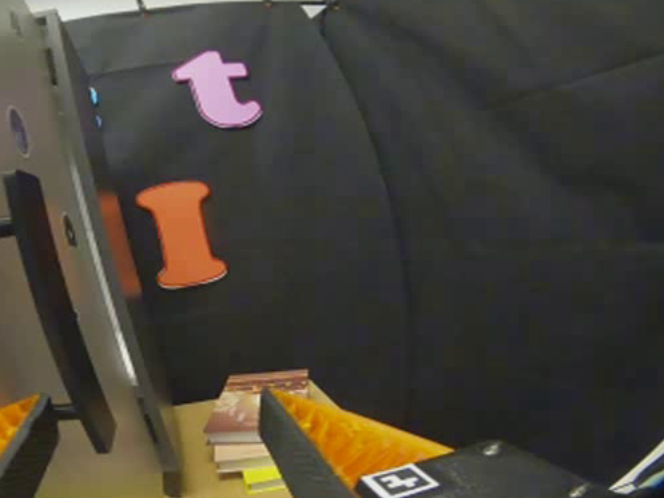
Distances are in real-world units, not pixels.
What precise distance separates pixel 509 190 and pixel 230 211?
0.656 meters

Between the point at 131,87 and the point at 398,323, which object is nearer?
the point at 131,87

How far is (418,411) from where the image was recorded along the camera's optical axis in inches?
43.86

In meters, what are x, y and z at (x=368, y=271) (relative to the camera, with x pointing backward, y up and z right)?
(-1.100, -0.065, 0.096)

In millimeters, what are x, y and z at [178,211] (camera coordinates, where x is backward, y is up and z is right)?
(-940, 100, -357)

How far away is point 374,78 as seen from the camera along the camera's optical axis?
3.479 feet

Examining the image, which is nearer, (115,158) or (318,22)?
(115,158)

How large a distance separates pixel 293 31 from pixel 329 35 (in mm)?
109

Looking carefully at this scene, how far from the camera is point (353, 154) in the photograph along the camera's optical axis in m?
1.096

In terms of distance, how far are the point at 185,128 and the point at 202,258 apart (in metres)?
0.364

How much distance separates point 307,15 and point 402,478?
134.7cm

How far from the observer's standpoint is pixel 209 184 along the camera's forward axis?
3.175 feet

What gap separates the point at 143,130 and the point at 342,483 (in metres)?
1.014

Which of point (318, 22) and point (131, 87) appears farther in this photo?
point (318, 22)

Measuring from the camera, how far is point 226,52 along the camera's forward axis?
1.006m

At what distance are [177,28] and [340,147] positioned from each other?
57.3 cm

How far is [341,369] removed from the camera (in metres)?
1.092

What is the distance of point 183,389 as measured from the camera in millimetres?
959

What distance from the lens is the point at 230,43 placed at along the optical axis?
1.010 metres

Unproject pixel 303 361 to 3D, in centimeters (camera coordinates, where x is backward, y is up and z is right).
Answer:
(-105.7, -32.0, -5.7)

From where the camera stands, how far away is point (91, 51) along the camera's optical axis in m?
0.872
